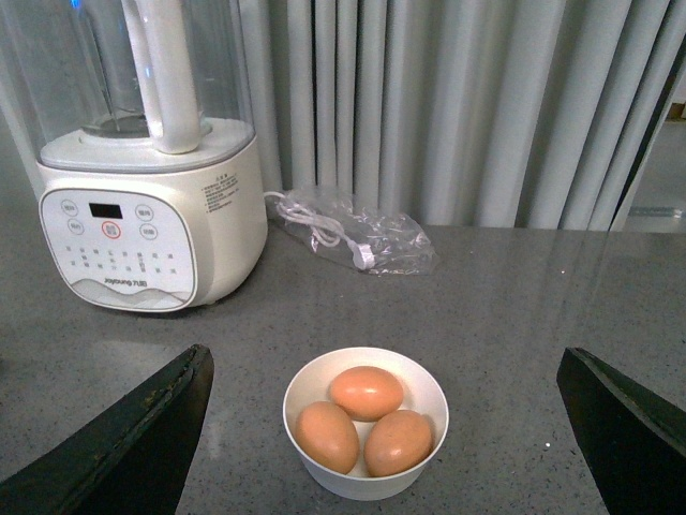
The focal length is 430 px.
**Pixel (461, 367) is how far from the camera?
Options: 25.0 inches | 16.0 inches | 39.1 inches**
16.0 inches

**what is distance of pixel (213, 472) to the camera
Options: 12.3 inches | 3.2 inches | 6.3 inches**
12.3 inches

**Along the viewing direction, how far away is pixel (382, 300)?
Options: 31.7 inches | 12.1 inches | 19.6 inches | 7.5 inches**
19.6 inches

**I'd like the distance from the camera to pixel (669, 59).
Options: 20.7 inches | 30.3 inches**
20.7 inches

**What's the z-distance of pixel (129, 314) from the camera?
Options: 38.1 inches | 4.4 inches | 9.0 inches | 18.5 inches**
18.5 inches

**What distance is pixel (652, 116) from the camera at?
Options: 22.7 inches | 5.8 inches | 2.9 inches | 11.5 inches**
22.7 inches

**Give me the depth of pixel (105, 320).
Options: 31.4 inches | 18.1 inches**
18.1 inches

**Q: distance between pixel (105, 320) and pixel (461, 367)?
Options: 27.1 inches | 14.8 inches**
14.8 inches

